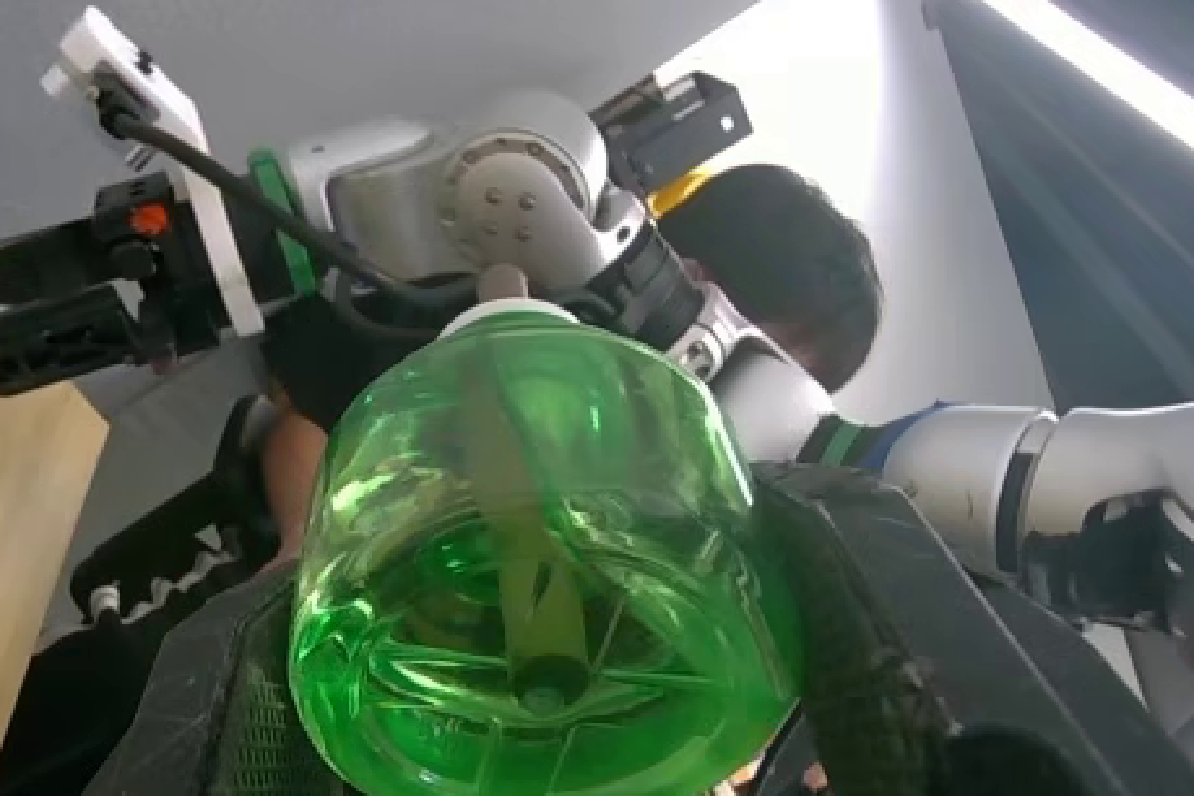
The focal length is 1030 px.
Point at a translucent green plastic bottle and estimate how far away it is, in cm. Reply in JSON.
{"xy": [544, 625], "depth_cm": 8.7}
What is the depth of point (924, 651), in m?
0.066
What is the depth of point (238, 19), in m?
0.702
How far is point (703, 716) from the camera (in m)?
0.089
